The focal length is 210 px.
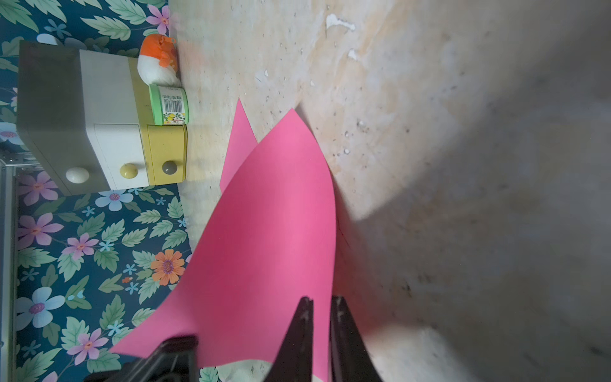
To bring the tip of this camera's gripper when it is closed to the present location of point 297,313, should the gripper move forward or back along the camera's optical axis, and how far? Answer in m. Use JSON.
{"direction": "back", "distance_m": 0.020}

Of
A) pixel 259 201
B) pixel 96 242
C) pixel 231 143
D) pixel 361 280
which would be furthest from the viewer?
pixel 96 242

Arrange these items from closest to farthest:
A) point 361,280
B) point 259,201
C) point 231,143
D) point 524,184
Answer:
point 524,184
point 361,280
point 259,201
point 231,143

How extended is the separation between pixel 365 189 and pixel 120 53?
2.218ft

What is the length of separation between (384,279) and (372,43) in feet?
0.303

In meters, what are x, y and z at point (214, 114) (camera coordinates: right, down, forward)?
(-0.129, -0.086, 0.274)

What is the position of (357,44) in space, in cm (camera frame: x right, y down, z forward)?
(1.8, -5.6, 9.1)

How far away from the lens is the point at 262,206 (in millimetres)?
135

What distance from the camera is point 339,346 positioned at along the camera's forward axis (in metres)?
0.069

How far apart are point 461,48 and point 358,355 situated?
90mm

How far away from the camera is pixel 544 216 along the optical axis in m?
0.054

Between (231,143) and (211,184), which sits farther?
(211,184)

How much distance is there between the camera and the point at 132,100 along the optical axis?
416mm

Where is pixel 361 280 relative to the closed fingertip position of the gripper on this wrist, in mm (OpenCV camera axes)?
(23, -7, 12)

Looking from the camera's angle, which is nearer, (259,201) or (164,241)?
(259,201)

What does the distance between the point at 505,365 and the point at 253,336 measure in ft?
0.392

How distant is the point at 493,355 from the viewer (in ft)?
0.219

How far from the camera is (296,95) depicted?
0.129 m

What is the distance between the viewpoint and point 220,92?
0.801 ft

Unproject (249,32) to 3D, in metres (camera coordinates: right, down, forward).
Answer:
(-0.051, -0.111, 0.166)

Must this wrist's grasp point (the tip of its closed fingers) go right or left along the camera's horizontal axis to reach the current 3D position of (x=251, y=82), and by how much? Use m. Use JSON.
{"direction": "left", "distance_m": 0.053}

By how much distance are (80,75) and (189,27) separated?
251mm

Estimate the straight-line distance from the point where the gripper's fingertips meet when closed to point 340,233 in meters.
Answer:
0.036

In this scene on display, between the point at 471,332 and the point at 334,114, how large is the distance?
0.096 meters

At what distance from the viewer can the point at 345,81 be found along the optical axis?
0.322ft

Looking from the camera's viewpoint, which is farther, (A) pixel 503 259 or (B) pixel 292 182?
(B) pixel 292 182

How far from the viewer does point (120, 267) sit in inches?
25.12
